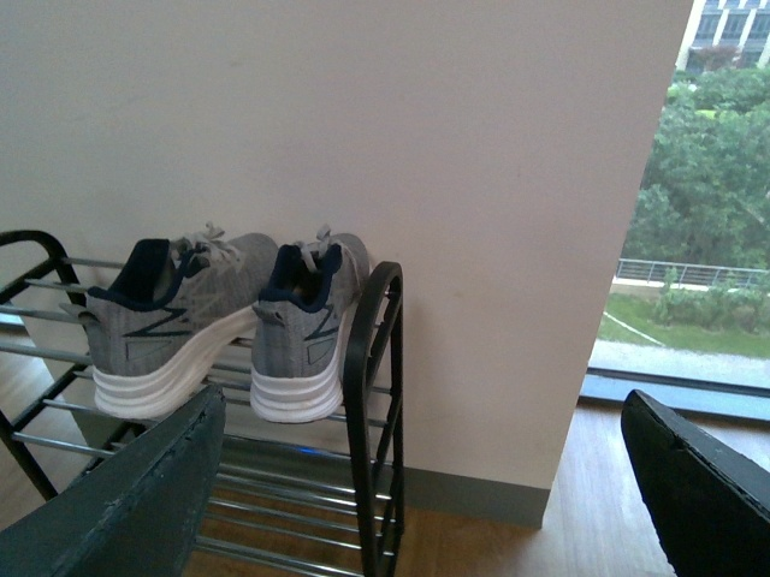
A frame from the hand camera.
Approach-axis distance from fingertips to the sneaker seen at 301,379, please. (in millimetres)
Approx. 207 mm

How far is the sneaker seen at 301,379 laterally from where the fingertips are (millimetres)?
72 mm to the left

